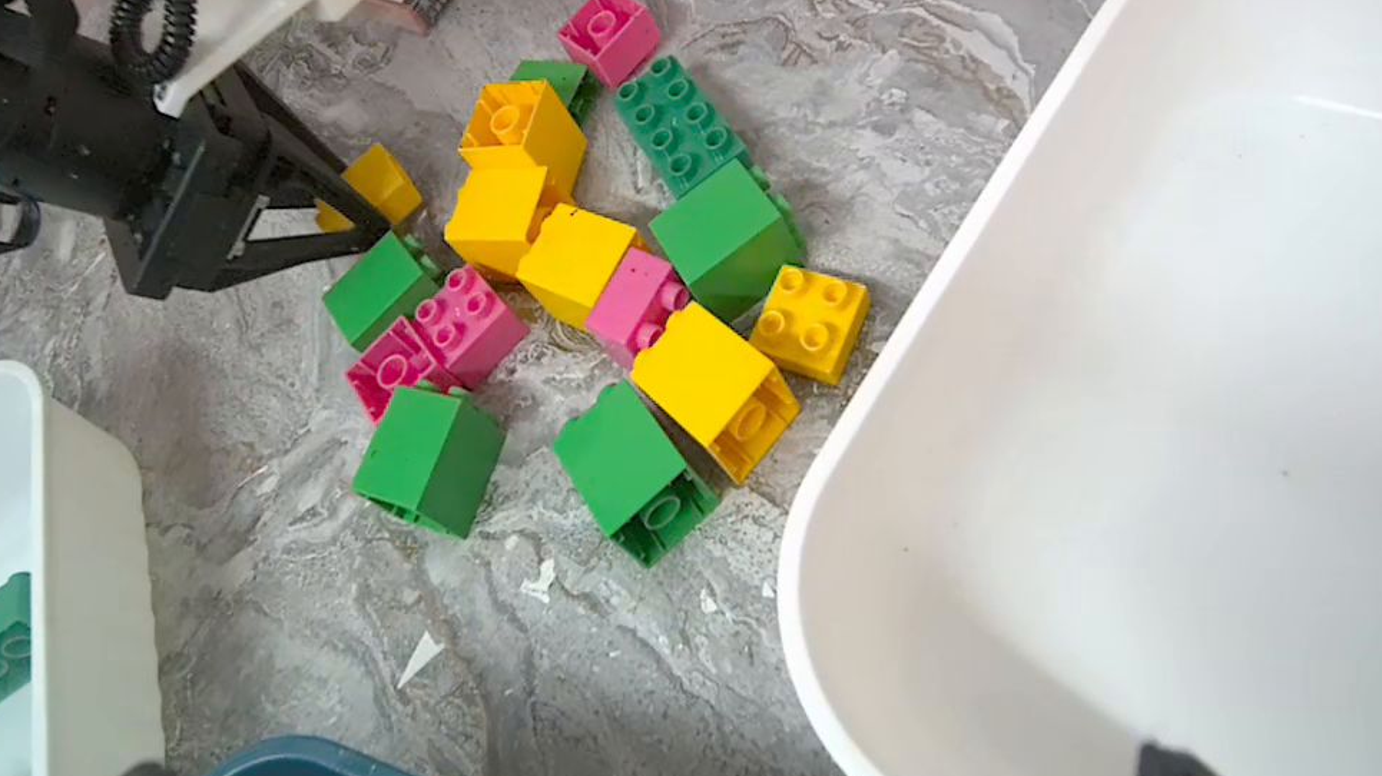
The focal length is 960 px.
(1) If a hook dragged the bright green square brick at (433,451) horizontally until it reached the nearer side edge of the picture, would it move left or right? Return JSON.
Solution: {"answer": "left"}
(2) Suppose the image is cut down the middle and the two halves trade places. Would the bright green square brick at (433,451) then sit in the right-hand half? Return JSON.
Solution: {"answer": "yes"}
